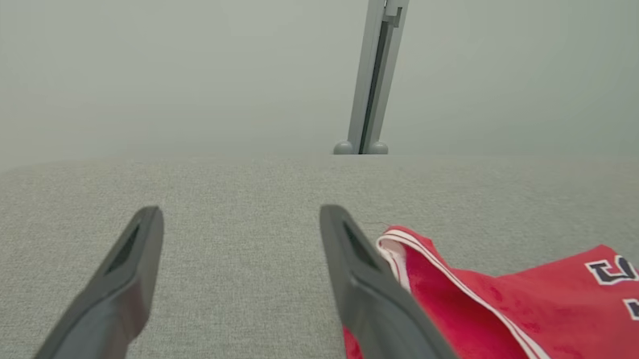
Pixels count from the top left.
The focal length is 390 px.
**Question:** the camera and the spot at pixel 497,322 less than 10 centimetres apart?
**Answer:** No.

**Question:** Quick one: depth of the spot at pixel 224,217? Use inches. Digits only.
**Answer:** 14

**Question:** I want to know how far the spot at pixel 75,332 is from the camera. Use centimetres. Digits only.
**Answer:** 6

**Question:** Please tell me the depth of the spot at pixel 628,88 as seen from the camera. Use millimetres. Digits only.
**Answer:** 900

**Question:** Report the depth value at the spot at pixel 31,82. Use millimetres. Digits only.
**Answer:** 672

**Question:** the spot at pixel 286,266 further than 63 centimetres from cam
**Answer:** No.

